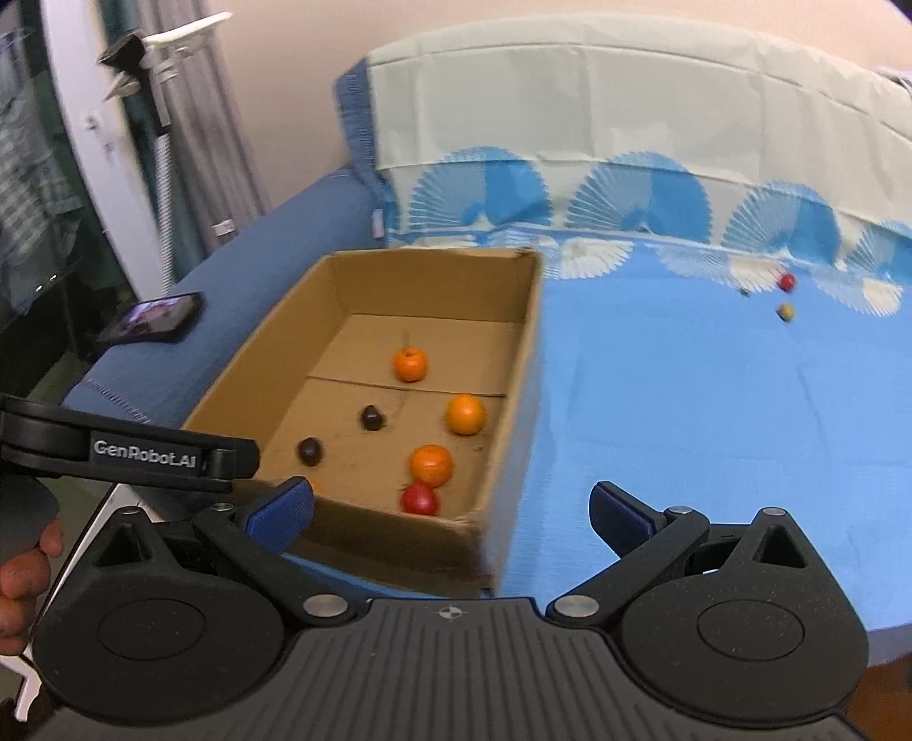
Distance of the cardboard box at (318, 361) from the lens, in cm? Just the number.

53.2

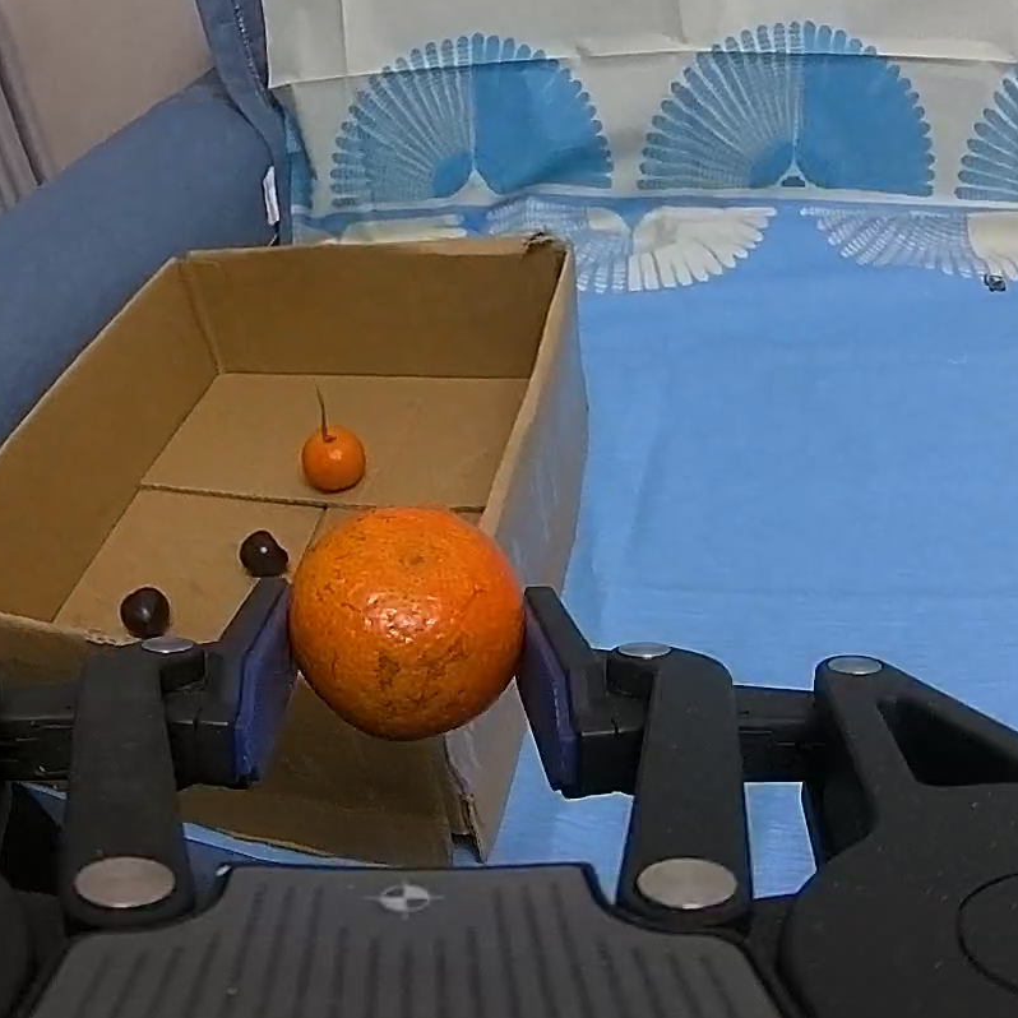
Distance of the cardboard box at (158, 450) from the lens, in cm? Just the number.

63.7

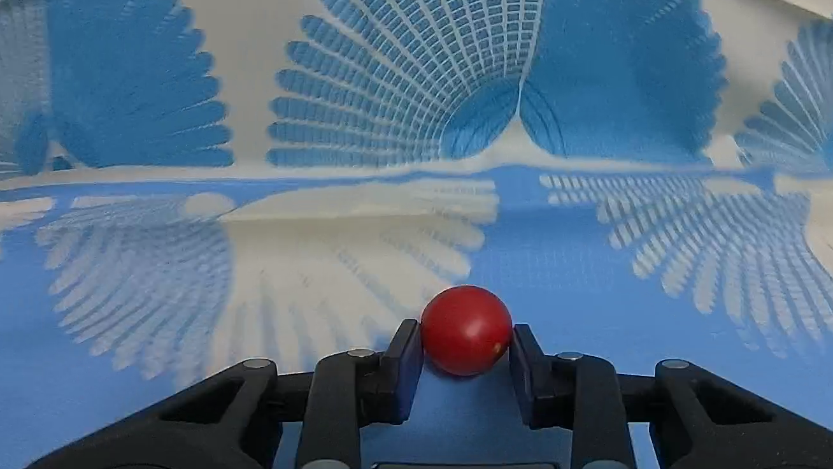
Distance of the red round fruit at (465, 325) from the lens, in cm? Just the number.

12.7

